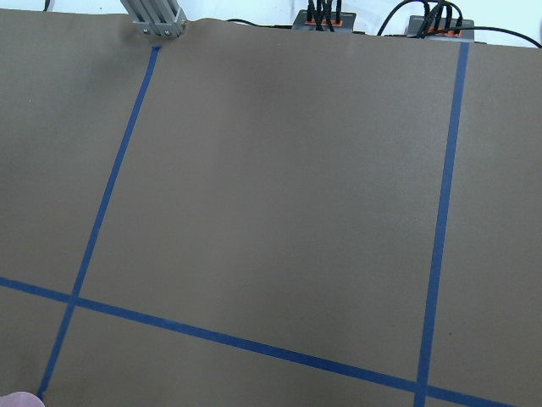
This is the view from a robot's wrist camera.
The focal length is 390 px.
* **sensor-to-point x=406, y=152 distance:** 447 millimetres
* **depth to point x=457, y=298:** 395 millimetres
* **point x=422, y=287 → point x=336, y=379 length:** 128 millimetres
